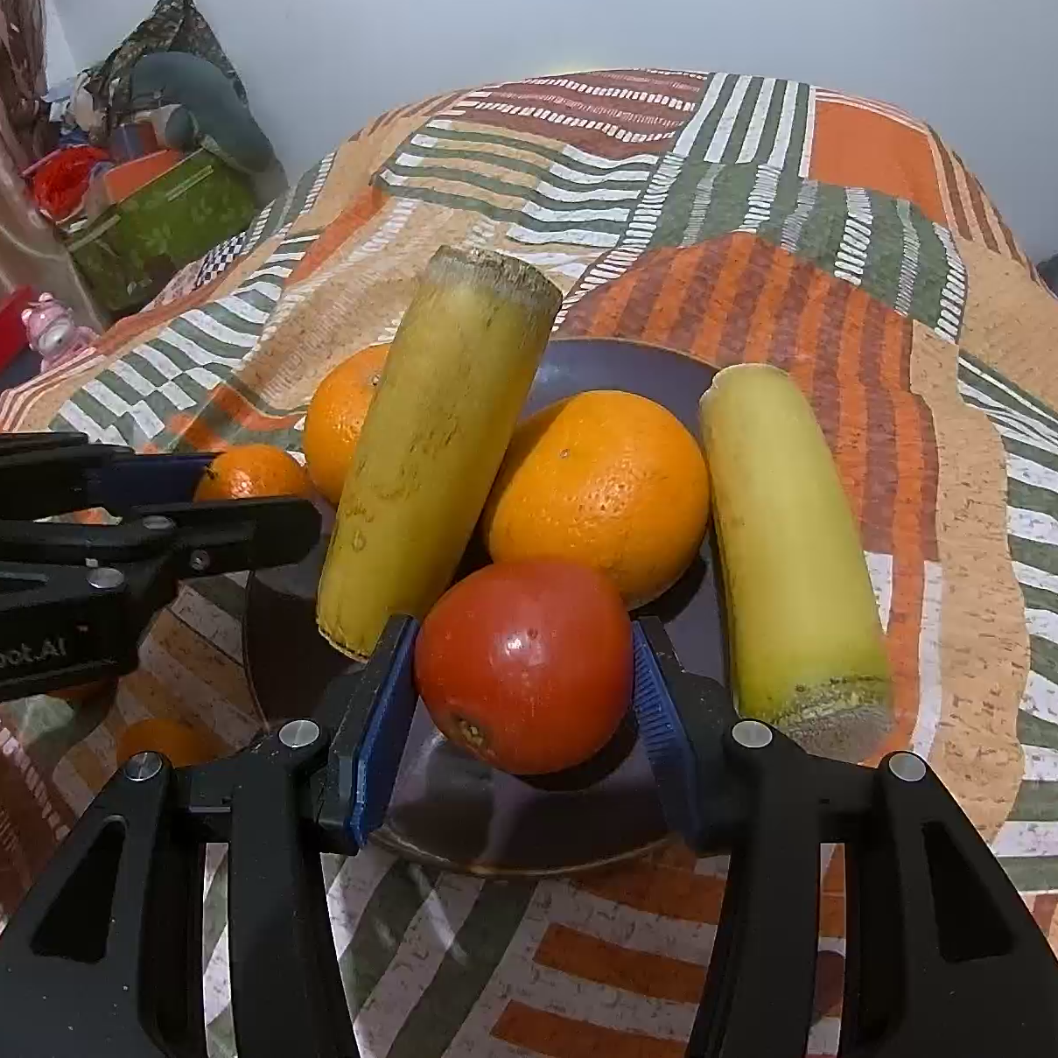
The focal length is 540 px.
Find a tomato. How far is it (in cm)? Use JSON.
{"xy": [525, 665], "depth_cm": 9.2}
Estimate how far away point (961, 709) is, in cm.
10.1
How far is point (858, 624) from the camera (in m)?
0.091
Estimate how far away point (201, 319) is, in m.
0.339
